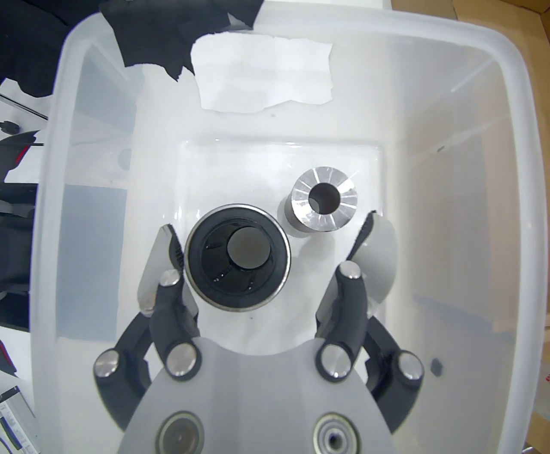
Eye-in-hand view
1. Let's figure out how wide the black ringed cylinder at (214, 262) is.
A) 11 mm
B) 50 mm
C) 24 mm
B)
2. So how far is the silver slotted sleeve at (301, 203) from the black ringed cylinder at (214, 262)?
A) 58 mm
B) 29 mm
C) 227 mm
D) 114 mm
A)
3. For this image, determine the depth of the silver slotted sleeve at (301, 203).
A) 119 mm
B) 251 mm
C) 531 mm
A)
